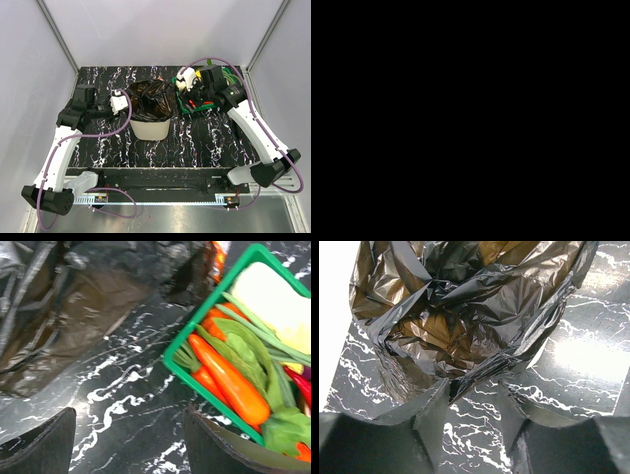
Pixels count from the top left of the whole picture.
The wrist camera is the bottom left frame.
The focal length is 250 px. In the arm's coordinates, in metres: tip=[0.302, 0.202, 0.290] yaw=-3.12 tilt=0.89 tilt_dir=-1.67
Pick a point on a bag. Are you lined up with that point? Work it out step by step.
Bag: at (54, 297)
Where the gripper would land, going straight down: (108, 396)
Error right in the image ≈ -0.042 m
Error up in the image ≈ 0.066 m
Image right, in the arm's axes = (cos(yaw), sin(yaw)) = (cos(-3.12), sin(-3.12)) = (-1.000, -0.022)
Image up, in the arm's axes = (-sin(yaw), cos(yaw)) = (0.022, -1.000)
Move = error right * image right + error up * image up = -0.042 * (-1.000, -0.022) + 0.066 * (0.022, -1.000) = (0.043, -0.065) m
Target = tip + move = (0.302, 0.202) + (0.043, -0.065) = (0.345, 0.137) m
Distance to move = sqrt(0.043^2 + (-0.065)^2) = 0.078 m
Lined up (within 0.02 m)? 0.078 >= 0.02, so no
